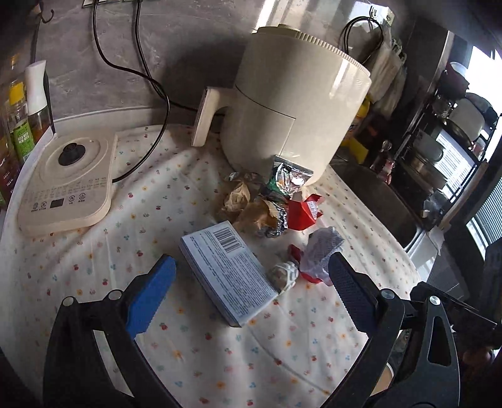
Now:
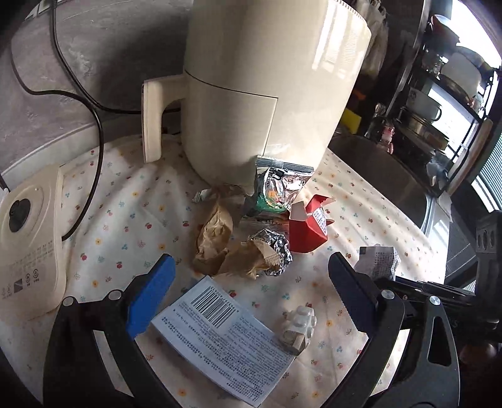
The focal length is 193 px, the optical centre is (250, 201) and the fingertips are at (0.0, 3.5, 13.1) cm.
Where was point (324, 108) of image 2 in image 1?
[328, 132]
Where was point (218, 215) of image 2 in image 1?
[241, 188]
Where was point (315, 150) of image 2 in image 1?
[318, 161]
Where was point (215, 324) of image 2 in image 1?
[226, 250]
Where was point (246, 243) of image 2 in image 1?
[258, 203]
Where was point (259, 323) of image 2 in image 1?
[256, 260]
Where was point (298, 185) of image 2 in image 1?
[300, 182]
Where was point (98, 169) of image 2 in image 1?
[158, 139]
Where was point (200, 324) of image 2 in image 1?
[215, 247]
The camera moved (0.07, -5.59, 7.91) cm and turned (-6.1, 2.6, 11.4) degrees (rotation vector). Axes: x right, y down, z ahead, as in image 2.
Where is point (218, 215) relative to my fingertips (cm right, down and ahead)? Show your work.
Match in image 1: (241, 188)
Lens distortion: small
Without the rotation = (241, 188) rotated by (6.1, -2.6, -11.4) degrees = (228, 170)
Shift in y = 170 - 215 = -45 px
Pixels from centre = 170 - 201 = -31 px
Depth = (focal length · move down - pixels from centre · move ahead) / shift = (193 · (-5.59) - (-31) · 7.91) / (-45) = (-1078.87 - (-245.21)) / (-45) = -833.66 / (-45) = 18.5 cm
Right of the camera = (x - centre x) · depth / focal length = (218 - 250) · 18.5 / 193 = -3.1 cm
Down from the camera = (y - centre y) · depth / focal length = (215 - 201) · 18.5 / 193 = 1.3 cm
From the fingertips = (right, down, depth) - fingertips = (-3.1, 1.3, 18.5) - (0.0, 3.5, 13.1) = (-3.1, -2.2, 5.4) cm
Between the fingers? no
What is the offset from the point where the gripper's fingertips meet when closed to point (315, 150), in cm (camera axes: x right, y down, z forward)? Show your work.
Match in image 1: (318, 161)
Lens distortion: small
Without the rotation = (318, 161) rotated by (6.1, -2.6, -11.4) degrees = (299, 128)
Shift in y = 128 - 150 = -22 px
Pixels from centre = 128 - 201 = -73 px
Depth = (focal length · move down - pixels from centre · move ahead) / shift = (193 · (-5.59) - (-73) · 7.91) / (-22) = (-1078.87 - (-577.43)) / (-22) = -501.44 / (-22) = 22.8 cm
Right of the camera ≈ 8.3 cm
Down from the camera ≈ -6.5 cm
From the fingertips = (right, down, depth) - fingertips = (8.3, -6.5, 22.8) - (0.0, 3.5, 13.1) = (8.3, -10.0, 9.7) cm
Between the fingers? no
